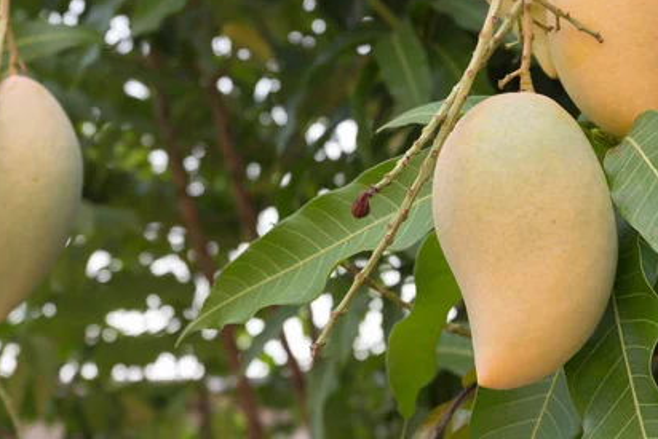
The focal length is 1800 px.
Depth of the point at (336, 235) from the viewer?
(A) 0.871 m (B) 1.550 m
(A)

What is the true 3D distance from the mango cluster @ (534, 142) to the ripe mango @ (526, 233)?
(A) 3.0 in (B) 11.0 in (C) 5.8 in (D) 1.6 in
(D)

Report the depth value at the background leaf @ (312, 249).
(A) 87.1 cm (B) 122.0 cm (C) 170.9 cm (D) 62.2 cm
(A)

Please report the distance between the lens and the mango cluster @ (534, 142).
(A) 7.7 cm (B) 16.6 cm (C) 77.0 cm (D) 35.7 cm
(C)

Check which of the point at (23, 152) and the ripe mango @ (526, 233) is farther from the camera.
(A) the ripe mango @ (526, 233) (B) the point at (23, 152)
(B)

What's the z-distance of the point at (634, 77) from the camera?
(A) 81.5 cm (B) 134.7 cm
(A)

